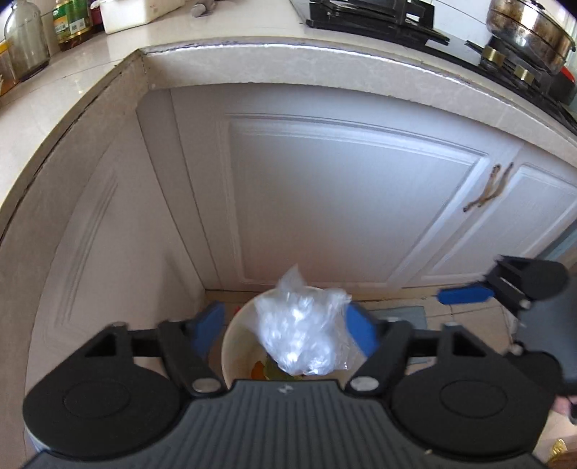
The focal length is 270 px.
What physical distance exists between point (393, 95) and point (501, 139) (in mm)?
247

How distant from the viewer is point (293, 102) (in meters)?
0.309

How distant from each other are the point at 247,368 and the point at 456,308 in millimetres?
901

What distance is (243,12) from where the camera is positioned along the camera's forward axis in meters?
0.286

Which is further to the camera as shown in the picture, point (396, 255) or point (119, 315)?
point (396, 255)

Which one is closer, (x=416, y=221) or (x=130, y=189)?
(x=130, y=189)

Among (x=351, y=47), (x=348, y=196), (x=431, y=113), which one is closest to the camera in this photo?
(x=351, y=47)

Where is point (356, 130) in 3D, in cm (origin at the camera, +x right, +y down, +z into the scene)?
(9.8, -15.7, 34.4)

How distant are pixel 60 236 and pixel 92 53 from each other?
0.262 meters

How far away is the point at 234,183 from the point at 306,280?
412mm

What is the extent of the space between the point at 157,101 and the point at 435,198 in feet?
1.651

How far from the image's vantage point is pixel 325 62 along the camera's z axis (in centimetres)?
22.3

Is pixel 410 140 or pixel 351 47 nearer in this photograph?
pixel 351 47

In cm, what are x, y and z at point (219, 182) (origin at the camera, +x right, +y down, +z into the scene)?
(-11.0, -10.2, 43.6)

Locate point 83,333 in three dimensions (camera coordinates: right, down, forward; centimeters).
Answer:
(-21.7, 9.7, 21.6)

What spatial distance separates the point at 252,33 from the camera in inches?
8.14

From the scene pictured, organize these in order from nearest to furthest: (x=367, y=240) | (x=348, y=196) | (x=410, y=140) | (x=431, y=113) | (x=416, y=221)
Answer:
1. (x=431, y=113)
2. (x=410, y=140)
3. (x=348, y=196)
4. (x=416, y=221)
5. (x=367, y=240)

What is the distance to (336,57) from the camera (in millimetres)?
217

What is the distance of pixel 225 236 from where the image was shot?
57.9 centimetres

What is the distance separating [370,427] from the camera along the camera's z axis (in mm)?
41

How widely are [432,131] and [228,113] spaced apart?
29.4cm

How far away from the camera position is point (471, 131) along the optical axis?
31.6 cm

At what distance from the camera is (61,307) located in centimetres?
18.5
